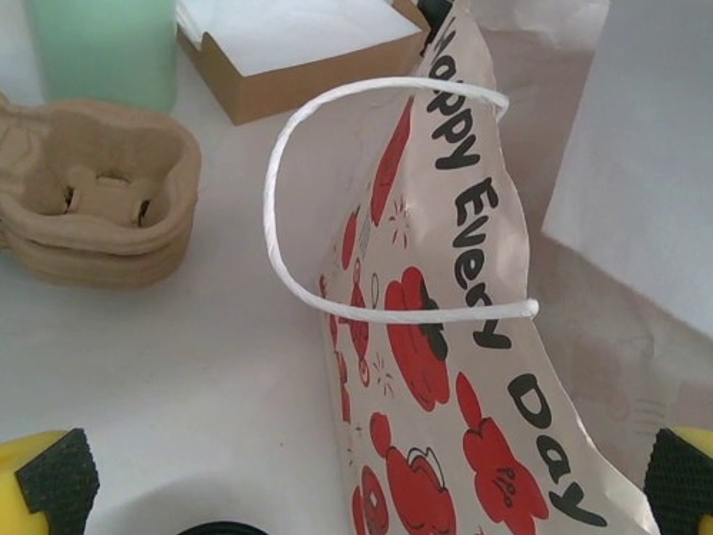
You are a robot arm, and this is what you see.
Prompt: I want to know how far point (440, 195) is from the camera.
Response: 20.5 cm, roughly.

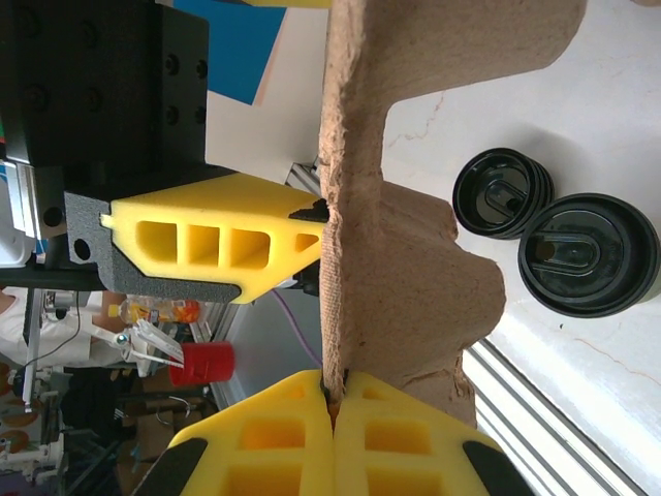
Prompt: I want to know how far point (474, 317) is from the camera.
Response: 11.2 cm, roughly.

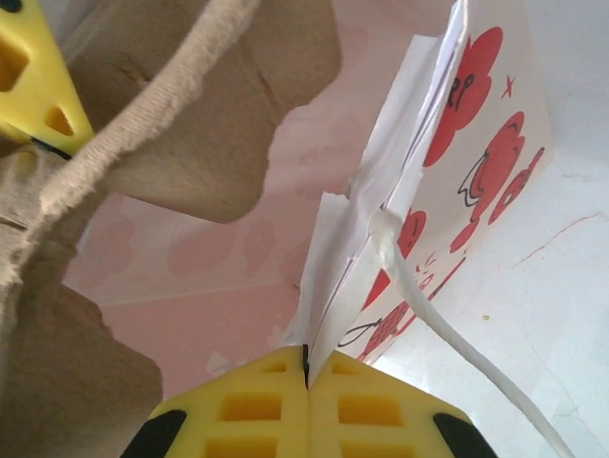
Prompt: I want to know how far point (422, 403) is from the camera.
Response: 6.6 cm, roughly.

